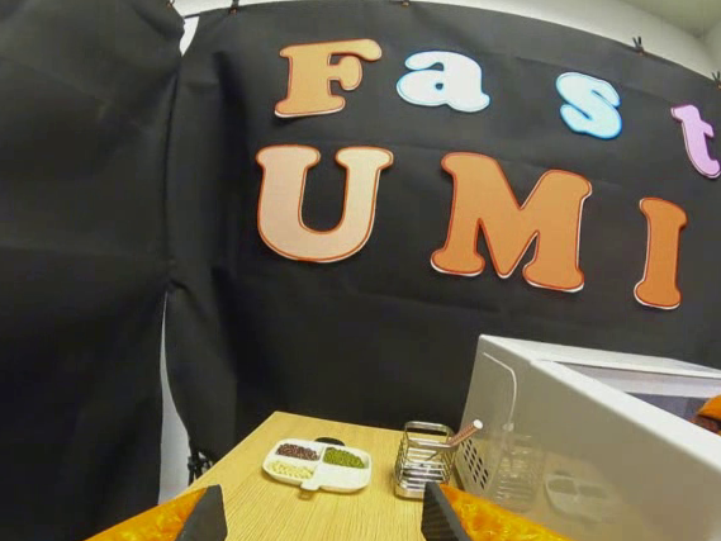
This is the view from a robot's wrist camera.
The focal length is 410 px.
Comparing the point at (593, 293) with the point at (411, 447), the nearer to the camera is the point at (411, 447).
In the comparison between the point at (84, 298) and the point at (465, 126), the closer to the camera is the point at (84, 298).
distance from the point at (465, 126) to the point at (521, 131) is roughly 15cm
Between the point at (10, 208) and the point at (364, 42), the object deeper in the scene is the point at (364, 42).
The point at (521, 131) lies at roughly 93cm from the camera.
